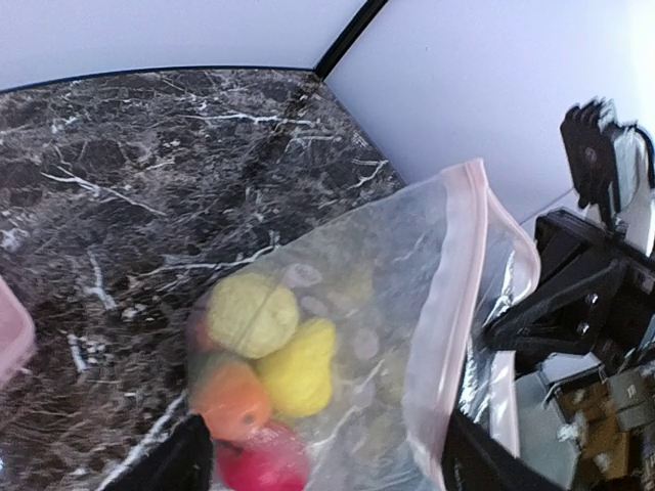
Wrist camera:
1. Judging by depth only, is pixel 182,191 nearer to the viewer than pixel 531,60? Answer in JSON.
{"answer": true}
2. Along the viewing direction, how far away is pixel 300,102, in metres? Answer in JSON.
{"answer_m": 0.685}
3. Tell me how far into the scene pixel 521,344 sits, measured from the camera. Give it in metres. Answer in JSON.
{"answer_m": 0.162}
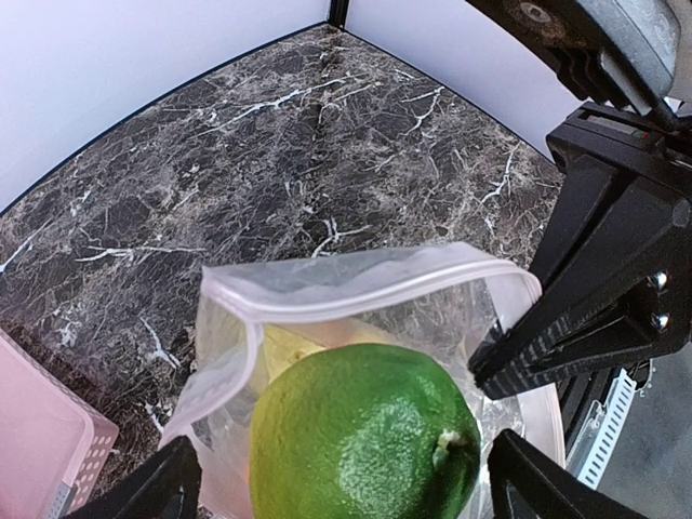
4. Judging by depth only, is pixel 163,321 nearer to the viewer than pixel 585,346? Answer in JSON.
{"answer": false}
5. Along the viewing direction, how far away is pixel 562,53, in metres? Answer in JSON.
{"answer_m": 0.066}
6. Tell me how far into the scene pixel 55,434 sits, measured from the camera. Give it in metres. Answer in JSON.
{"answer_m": 0.251}
